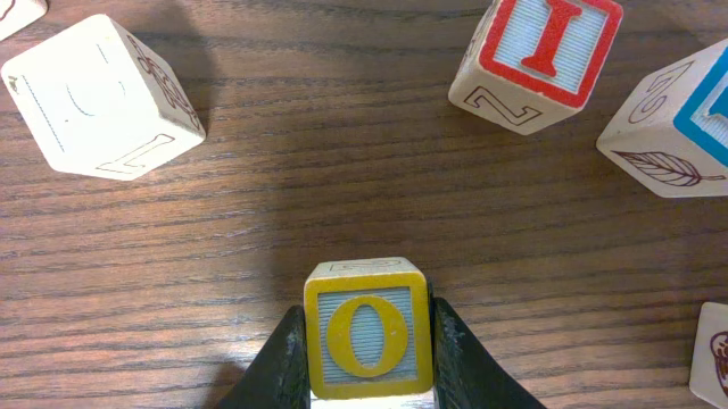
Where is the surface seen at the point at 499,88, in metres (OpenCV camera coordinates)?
(0.036, -0.030, 0.096)

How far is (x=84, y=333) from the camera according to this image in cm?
11.7

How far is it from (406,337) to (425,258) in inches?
1.46

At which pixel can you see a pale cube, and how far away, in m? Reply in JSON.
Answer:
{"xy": [102, 101], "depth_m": 0.089}

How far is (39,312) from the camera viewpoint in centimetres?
11.7

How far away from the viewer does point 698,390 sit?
115mm

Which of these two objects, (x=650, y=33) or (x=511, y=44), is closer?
(x=511, y=44)

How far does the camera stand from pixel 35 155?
0.118 meters

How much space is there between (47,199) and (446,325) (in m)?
0.128

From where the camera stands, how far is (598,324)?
0.389 ft

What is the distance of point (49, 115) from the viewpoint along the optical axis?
89 mm

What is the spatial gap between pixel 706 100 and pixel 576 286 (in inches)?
2.43

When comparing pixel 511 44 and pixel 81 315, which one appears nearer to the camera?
pixel 511 44

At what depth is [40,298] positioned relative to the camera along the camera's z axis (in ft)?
0.383

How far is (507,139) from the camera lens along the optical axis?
0.394ft

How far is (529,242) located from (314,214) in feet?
0.230

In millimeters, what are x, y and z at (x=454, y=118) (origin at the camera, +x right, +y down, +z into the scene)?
(31, -27, 120)
